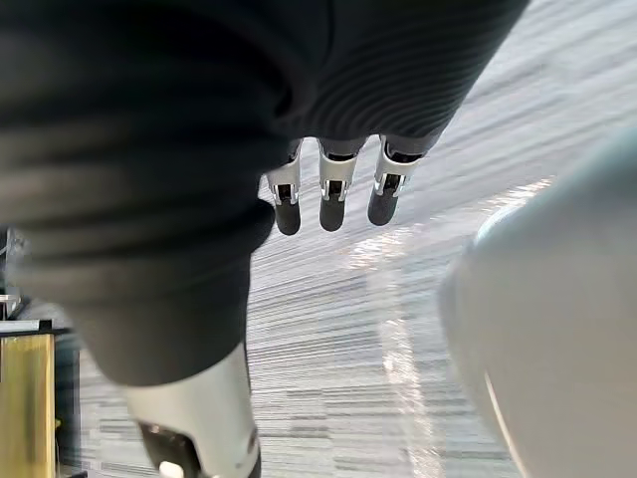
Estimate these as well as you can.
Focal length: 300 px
For this image, determine the depth of pixel (135,269). Measure in centimetres. Round it.
5
Which object, pixel (416,317) or pixel (227,163), has more distance to the camera?
pixel (416,317)
Pixel (29,461) — depth, in centimetres? Round it.
101
Range to pixel (312,238), in centimetres? Round it.
69
At what distance from the camera does pixel (223,406) appear, in centimetres? Round it.
7
